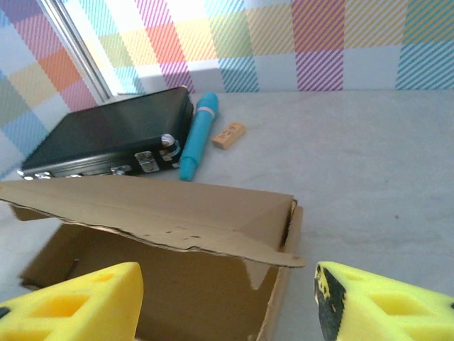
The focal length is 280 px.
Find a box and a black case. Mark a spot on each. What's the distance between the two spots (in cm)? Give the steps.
Box: pixel (206, 293), depth ≈ 29.5 cm
Black case: pixel (135, 136), depth ≈ 46.2 cm
Offset in the image plane ≈ 22.6 cm
Depth offset = 46.2 - 29.5 = 16.7 cm
Distance = sqrt(offset in the image plane^2 + depth offset^2) = sqrt(22.6^2 + 16.7^2) = 28.1 cm
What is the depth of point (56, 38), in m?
0.732
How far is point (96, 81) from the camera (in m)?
0.826
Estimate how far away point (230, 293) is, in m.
0.288
